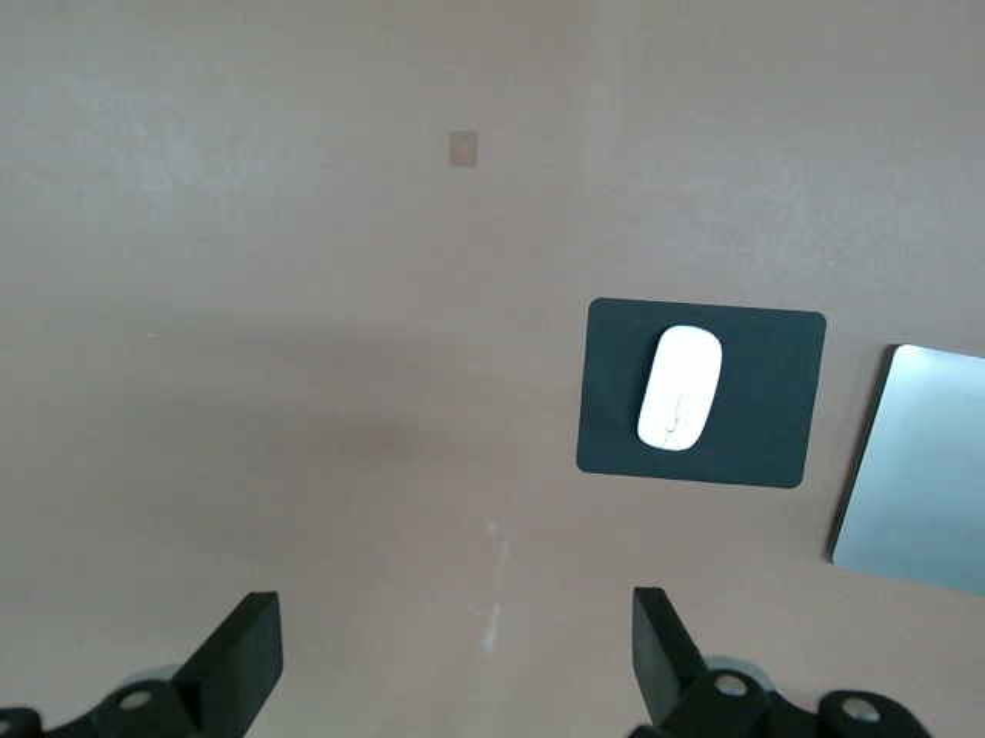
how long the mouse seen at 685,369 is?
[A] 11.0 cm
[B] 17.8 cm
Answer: [A]
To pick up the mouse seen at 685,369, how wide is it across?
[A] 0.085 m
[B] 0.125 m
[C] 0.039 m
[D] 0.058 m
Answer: [D]
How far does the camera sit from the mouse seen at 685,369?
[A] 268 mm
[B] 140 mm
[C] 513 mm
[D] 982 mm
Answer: [C]
